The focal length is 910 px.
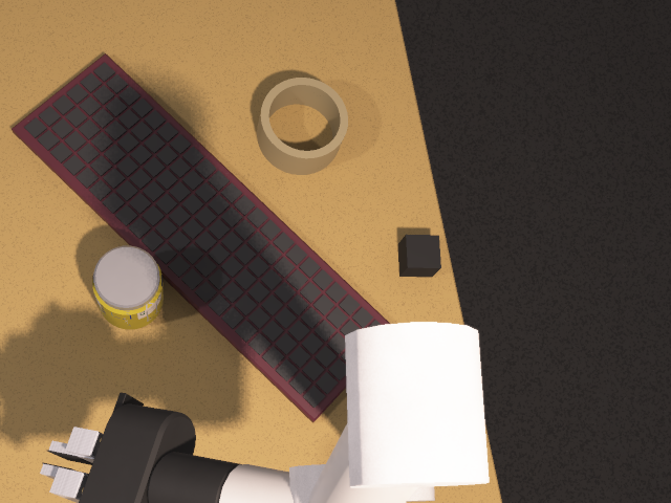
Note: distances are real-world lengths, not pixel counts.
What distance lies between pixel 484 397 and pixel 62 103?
114.0 cm

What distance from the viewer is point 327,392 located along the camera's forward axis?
2.996 ft

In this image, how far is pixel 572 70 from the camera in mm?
2075

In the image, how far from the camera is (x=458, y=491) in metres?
0.92

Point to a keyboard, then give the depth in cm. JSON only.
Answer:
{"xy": [201, 231], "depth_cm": 94.0}

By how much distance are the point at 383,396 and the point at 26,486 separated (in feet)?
2.00

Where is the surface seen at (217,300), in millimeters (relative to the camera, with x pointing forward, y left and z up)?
(921, 120, -49)

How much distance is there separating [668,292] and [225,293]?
4.345 ft

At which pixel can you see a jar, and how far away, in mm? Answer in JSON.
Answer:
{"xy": [128, 287], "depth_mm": 831}

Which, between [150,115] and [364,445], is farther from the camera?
[150,115]

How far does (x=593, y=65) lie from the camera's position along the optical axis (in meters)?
2.09

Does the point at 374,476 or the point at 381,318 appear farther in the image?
the point at 381,318

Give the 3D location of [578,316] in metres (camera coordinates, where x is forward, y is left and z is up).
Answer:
(1.905, -0.509, -0.137)

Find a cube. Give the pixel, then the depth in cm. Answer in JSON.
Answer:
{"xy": [419, 256], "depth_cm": 95.1}

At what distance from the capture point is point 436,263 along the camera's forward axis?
0.95 meters

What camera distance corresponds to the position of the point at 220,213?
947 millimetres

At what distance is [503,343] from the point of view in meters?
1.86

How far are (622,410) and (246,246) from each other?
119.2 cm

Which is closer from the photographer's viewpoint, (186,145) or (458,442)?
(458,442)

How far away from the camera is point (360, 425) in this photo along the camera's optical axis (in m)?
0.36
